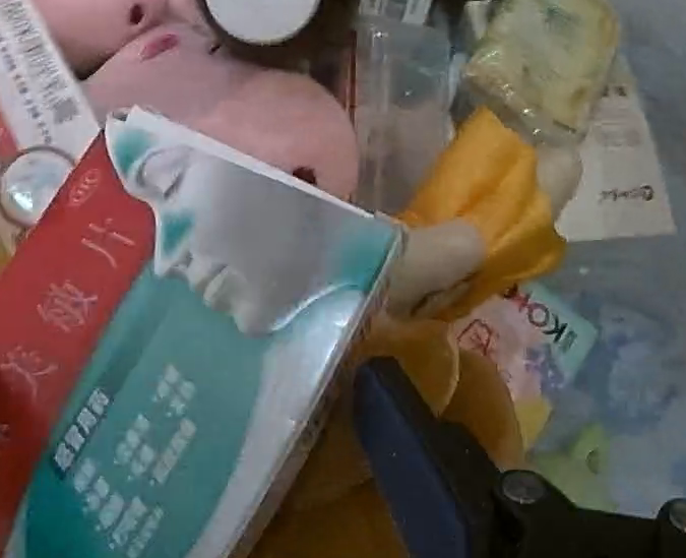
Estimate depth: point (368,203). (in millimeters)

About 191 mm.

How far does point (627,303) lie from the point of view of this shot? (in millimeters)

About 263 mm.

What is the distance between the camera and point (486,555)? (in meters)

About 0.076 m.

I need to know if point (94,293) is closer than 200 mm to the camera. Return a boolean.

True

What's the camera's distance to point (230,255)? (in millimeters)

About 115 mm.

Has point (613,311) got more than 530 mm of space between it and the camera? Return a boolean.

False

